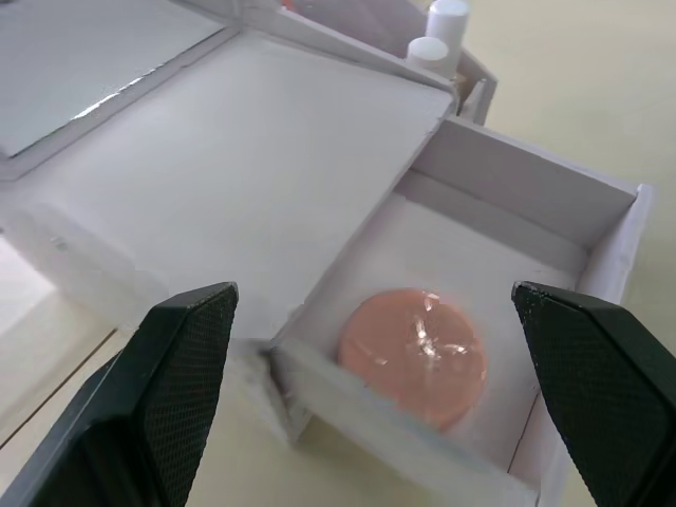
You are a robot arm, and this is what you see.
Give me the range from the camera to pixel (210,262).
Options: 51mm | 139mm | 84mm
139mm
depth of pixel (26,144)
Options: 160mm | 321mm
160mm
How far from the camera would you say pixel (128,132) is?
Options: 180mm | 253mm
180mm
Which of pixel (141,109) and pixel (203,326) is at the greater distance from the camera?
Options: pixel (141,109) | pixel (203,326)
pixel (141,109)
